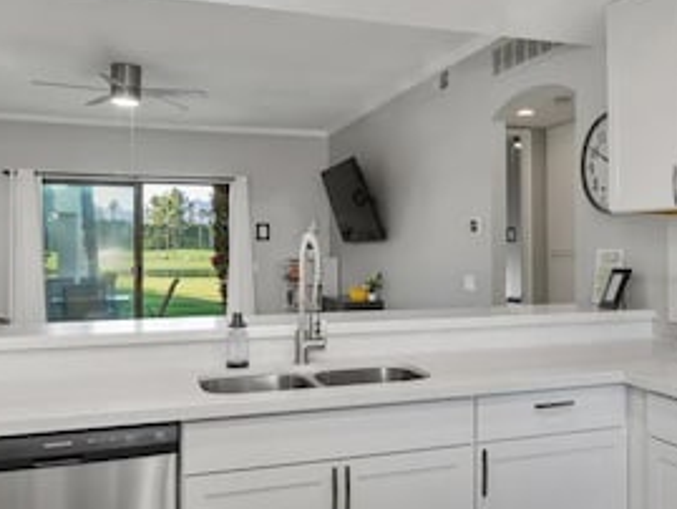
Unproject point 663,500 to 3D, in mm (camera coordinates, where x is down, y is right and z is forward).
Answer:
(777, 1034, 2224)

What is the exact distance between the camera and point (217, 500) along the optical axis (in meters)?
2.02

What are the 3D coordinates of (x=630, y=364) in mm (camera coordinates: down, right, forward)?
(382, 1026, 2455)

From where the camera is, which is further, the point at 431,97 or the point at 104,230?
the point at 104,230

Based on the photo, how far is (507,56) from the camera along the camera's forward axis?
4.16 metres

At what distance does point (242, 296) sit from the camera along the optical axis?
7.80 m

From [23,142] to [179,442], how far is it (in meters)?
6.01

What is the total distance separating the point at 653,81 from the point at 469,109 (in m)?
2.12

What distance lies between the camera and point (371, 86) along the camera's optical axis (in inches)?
225

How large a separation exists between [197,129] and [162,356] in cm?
538

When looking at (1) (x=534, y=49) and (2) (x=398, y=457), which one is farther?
(1) (x=534, y=49)

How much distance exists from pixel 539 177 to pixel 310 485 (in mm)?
4008

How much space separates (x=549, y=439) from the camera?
2297 millimetres

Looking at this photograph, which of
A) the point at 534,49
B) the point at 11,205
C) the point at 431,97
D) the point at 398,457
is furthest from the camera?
the point at 11,205

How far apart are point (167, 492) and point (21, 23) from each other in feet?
10.6

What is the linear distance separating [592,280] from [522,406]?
138cm

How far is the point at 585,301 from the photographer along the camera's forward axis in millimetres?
3510

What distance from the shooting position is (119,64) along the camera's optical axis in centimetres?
508

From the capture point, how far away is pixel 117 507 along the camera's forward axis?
1951 mm

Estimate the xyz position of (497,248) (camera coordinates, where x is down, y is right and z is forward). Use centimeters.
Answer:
(-4, 99, 439)

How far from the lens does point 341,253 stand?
7.61m

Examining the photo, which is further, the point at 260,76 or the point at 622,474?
the point at 260,76

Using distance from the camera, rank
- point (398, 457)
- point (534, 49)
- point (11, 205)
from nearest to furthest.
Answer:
point (398, 457) → point (534, 49) → point (11, 205)
